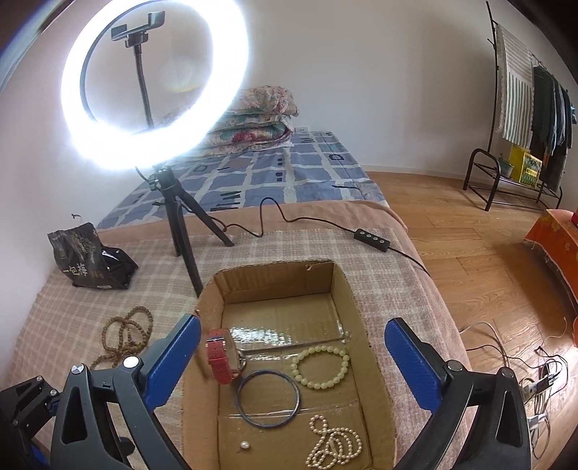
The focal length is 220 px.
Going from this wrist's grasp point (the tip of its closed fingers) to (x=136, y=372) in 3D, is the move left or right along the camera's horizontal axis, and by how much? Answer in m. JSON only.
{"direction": "left", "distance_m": 0.056}

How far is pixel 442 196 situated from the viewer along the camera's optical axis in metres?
1.222

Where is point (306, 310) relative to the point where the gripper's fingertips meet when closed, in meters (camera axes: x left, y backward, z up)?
(-0.020, -0.159, -0.042)

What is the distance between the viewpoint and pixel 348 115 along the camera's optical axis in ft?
4.196

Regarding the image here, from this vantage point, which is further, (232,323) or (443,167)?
(443,167)

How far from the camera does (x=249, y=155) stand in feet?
3.087

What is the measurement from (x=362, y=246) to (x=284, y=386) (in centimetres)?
27.3

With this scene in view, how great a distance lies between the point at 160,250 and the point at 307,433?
0.434 meters

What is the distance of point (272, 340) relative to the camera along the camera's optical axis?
0.845 ft

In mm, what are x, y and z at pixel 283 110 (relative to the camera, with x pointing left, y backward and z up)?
(33, -841, 621)

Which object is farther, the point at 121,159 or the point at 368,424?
the point at 121,159

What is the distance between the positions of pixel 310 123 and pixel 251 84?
1.599ft

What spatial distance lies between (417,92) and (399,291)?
1609 mm

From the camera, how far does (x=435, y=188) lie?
1.310m

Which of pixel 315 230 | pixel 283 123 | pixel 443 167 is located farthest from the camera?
pixel 443 167

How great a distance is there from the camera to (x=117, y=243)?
0.458 metres

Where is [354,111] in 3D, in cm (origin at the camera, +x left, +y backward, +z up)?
(-43.9, -125.9, 95.1)

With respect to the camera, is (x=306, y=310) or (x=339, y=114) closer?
(x=306, y=310)

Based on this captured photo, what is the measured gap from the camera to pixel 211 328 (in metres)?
0.252

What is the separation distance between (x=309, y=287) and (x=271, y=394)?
0.491 feet

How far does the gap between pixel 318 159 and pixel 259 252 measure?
0.612 metres

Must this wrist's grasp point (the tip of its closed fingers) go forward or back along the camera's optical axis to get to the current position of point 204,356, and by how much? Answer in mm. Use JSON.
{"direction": "forward", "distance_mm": 81}

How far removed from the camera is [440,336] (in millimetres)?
232

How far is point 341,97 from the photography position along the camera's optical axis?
1.198 meters

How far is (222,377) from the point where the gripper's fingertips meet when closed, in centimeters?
12.6

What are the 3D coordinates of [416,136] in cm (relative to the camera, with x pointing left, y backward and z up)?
(-95.1, -131.9, 86.2)

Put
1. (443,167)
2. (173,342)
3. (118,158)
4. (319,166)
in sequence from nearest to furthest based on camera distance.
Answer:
1. (173,342)
2. (118,158)
3. (319,166)
4. (443,167)
